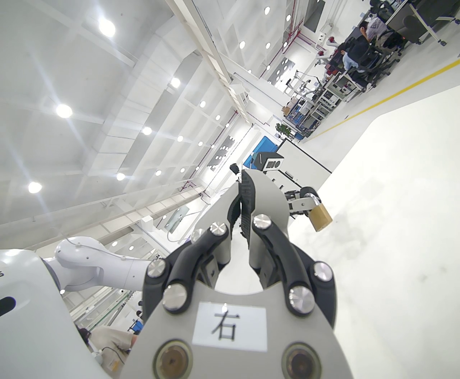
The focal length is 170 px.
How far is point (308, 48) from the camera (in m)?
5.86
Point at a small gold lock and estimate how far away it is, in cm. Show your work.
Position in the image: (320, 217)
Endpoints: (311, 222), (327, 212)
Size in the image = √((327 - 311)² + (222 - 212)²) = 19 px
Physical size ≈ 3.7 cm
Distance = focal length · physical size / size in the image = 170 · 3.7 / 19 = 33.1 cm
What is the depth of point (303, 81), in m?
5.86
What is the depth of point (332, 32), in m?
5.37
